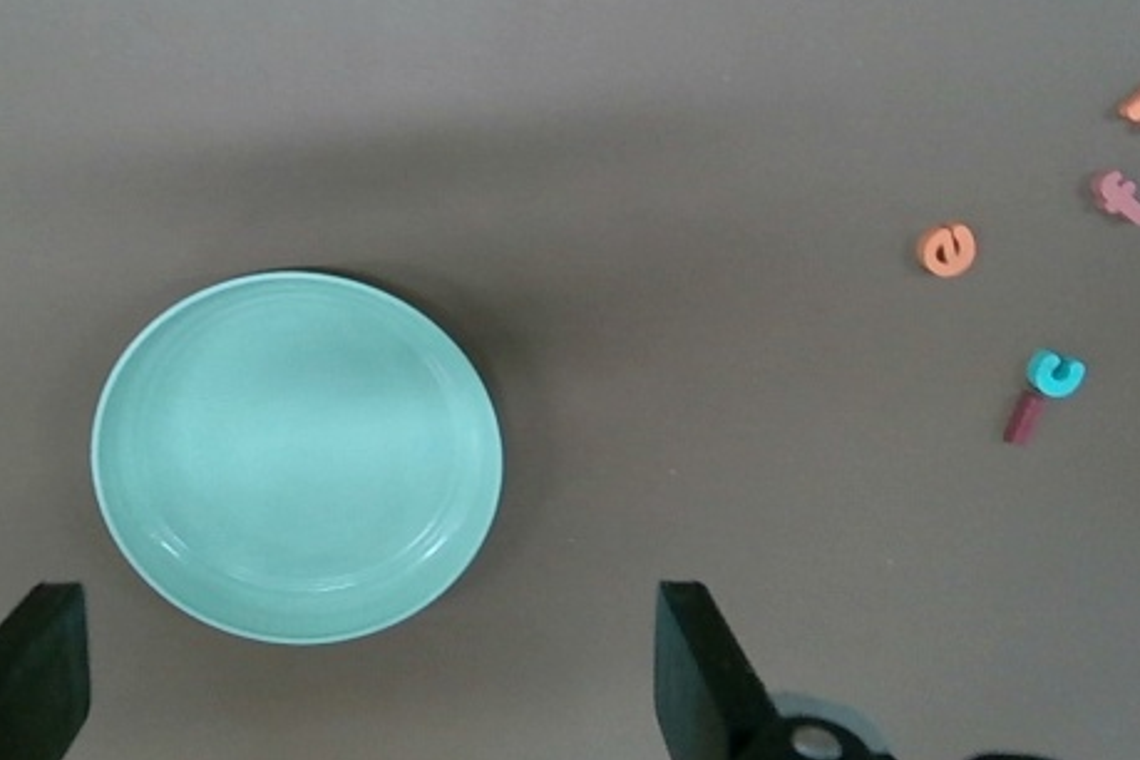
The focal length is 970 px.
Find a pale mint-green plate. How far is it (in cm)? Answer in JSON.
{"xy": [296, 463], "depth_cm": 48.8}
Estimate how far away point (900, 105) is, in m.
0.458
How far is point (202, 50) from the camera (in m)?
0.442
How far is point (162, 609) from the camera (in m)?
0.512
